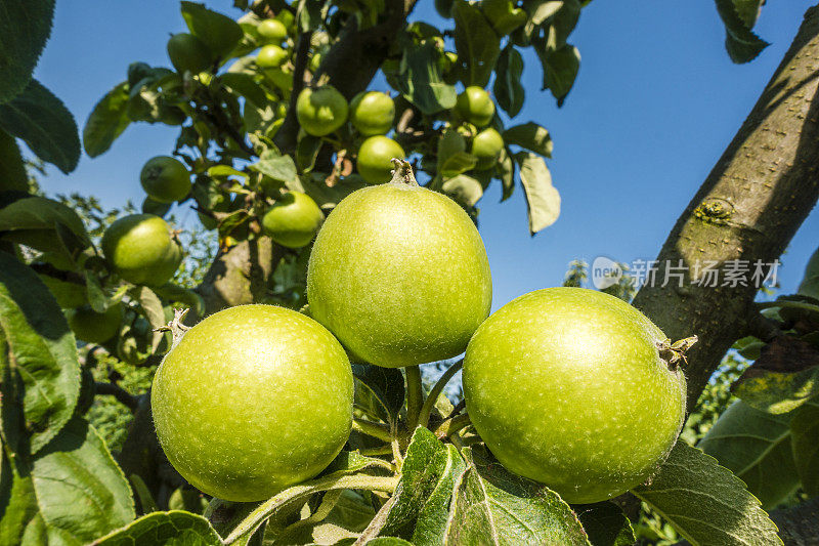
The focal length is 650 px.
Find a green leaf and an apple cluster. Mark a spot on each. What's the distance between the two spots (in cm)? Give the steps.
Green leaf: pixel (306, 493), depth ≈ 14.0 cm
Apple cluster: pixel (401, 316), depth ≈ 14.7 cm
Offset in the image plane ≈ 4.3 cm
Depth offset = 14.7 − 14.0 = 0.7 cm
Total distance = √(offset in the image plane² + depth offset²) = √(4.3² + 0.7²) = 4.4 cm
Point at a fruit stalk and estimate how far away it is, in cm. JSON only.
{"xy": [414, 396], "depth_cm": 16.5}
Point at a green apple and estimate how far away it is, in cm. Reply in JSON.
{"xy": [573, 392], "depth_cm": 13.2}
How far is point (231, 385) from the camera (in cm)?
13.2
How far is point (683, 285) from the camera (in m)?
0.21
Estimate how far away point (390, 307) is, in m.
0.15
